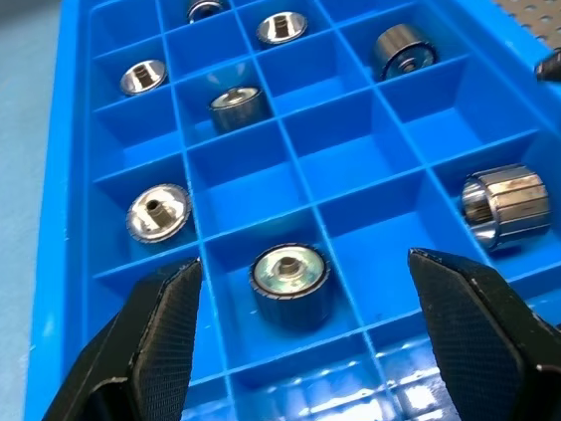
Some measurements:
viewer distance to the roller near 289,276 - 6.4 in
depth to the point at 314,279 - 6.3 in
closer to viewer the point at 285,275 vs the point at 222,189 - The point at 285,275
relative depth the point at 83,235 wrt the point at 132,340 - 4.1 in
more distant of the point at 7,51 / the point at 507,62 - The point at 7,51
real distance the point at 285,275 to the point at 222,189 - 3.1 in
measured distance the roller near 289,276 to the point at 507,62 - 5.3 in
